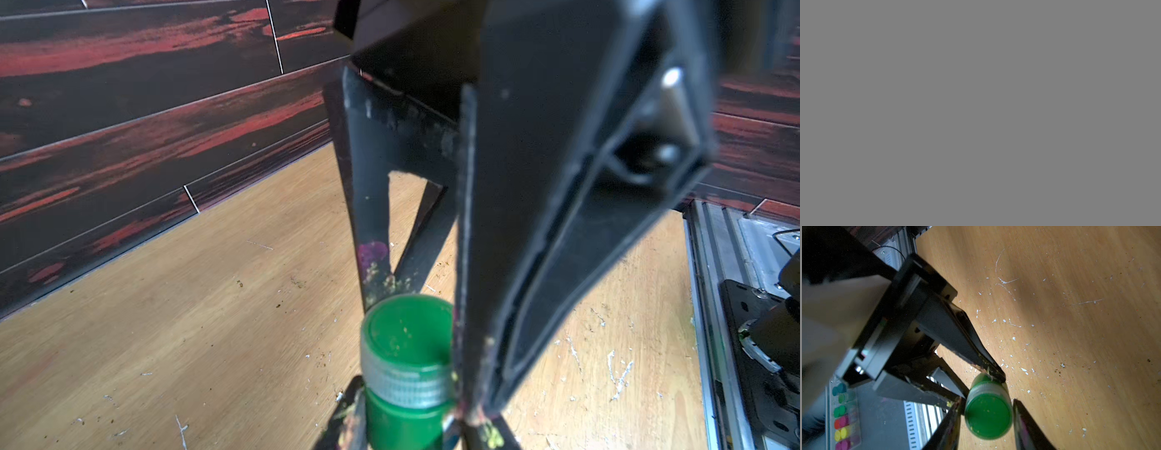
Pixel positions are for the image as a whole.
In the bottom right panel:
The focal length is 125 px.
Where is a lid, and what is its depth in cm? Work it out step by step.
Location: (988, 417)
Opposite edges: (965, 411), (1012, 411)
Apparent span = 1012 - 965 = 47 px
True span: about 3.1 cm
Distance = focal length * true span / apparent span = 125 * 3.1 / 47 = 8.2 cm
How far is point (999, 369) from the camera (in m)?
0.10
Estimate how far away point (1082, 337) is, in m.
0.26
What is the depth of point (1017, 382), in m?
0.29
